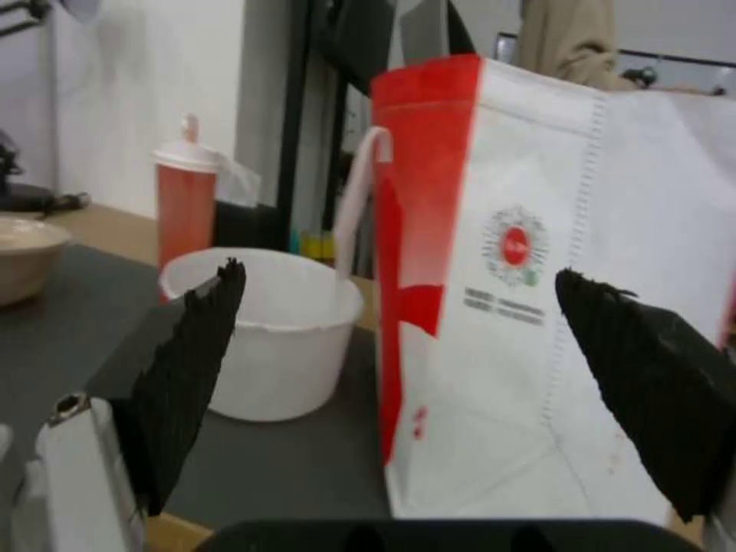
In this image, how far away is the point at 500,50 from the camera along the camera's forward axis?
2.396 meters

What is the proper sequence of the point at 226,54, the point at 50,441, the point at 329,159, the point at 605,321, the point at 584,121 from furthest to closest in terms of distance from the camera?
the point at 329,159, the point at 226,54, the point at 584,121, the point at 605,321, the point at 50,441

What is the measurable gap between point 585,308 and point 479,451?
20.7cm

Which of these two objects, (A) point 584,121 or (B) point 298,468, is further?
(B) point 298,468

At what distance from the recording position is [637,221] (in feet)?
0.804

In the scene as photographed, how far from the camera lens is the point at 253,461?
1.192ft

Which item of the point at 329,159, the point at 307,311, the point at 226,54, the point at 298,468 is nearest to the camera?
the point at 298,468

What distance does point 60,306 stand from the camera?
0.534 m

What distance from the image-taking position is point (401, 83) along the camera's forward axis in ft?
0.996

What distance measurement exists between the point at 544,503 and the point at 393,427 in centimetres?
12.6

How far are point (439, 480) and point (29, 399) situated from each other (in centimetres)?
41.2

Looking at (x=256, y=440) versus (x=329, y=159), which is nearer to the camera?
(x=256, y=440)

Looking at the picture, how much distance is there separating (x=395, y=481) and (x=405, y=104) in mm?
238

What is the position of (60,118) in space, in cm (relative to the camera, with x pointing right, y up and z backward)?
(-83.9, 32.1, -100.5)

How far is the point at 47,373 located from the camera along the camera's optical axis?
41.2 centimetres

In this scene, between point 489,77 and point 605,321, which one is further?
point 489,77

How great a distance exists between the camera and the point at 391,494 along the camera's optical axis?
315 millimetres

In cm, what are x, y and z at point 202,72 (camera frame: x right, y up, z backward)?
(-40.8, 37.6, -91.1)

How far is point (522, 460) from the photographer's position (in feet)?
0.935

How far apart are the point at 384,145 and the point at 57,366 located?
0.422 m

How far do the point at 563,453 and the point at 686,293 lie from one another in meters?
0.117

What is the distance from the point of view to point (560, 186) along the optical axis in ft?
0.845

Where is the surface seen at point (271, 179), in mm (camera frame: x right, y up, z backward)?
(-293, 218, -1127)
